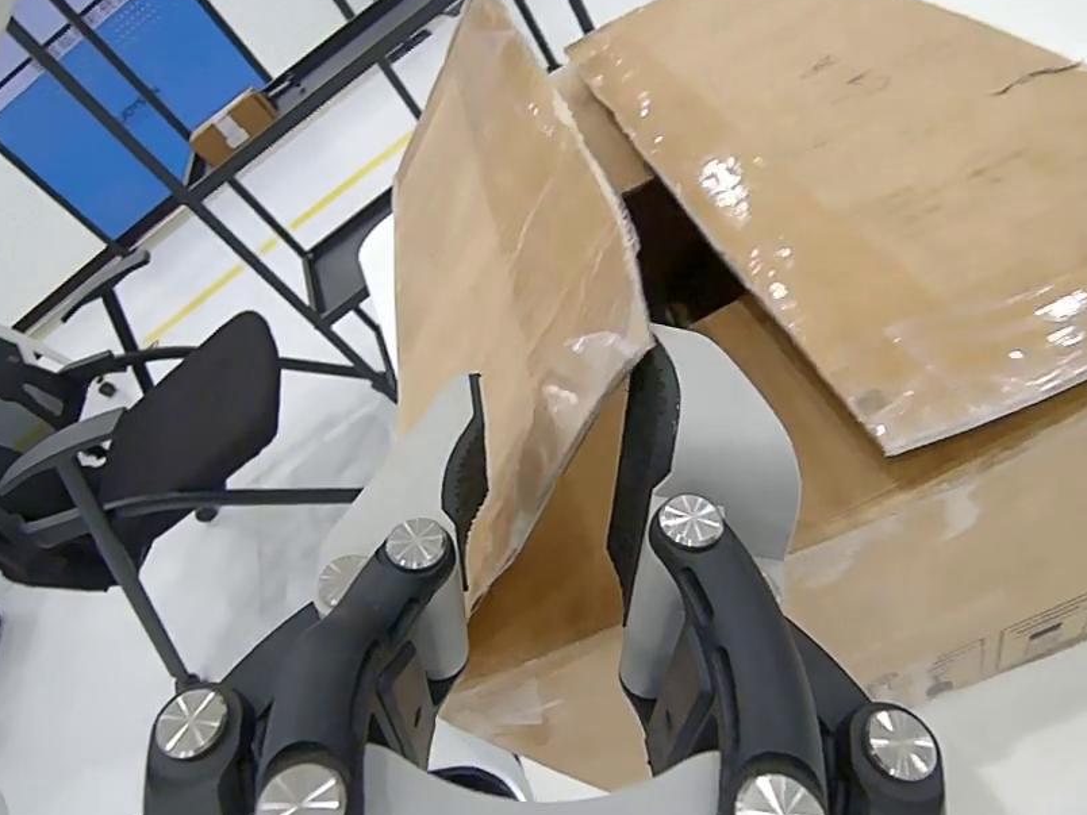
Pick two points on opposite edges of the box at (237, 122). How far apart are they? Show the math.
True size ≈ 16.6 cm
Edge pixels: (197, 156), (267, 98)
Apparent size = √((267 - 197)² + (156 - 98)²) = 91 px
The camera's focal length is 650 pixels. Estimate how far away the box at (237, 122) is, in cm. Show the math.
Depth = focal length × true size / apparent size = 650 × 16.6 / 91 = 118.6 cm
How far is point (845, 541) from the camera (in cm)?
14.2
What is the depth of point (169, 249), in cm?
344.8
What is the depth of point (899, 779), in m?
0.063
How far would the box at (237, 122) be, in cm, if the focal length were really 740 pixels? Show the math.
Depth = focal length × true size / apparent size = 740 × 16.6 / 91 = 135.0 cm
